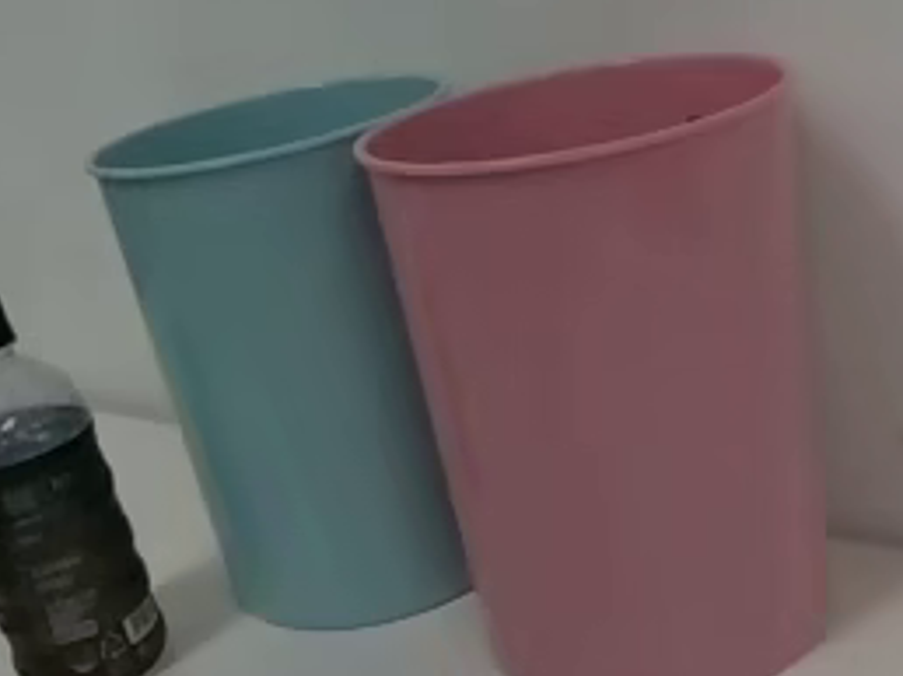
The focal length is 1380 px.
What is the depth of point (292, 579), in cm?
62.7
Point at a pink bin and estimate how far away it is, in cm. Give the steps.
Location: (607, 323)
Edge pixels: (439, 434), (803, 343)
Size in the image = √((803 − 439)² + (434 − 343)²) = 375 px
Physical size ≈ 13.8 cm
Distance = focal length × physical size / size in the image = 1380 × 13.8 / 375 = 50.8 cm
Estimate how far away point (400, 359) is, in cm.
57.8
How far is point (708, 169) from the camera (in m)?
0.450
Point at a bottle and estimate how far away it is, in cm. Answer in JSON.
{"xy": [36, 495], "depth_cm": 56.7}
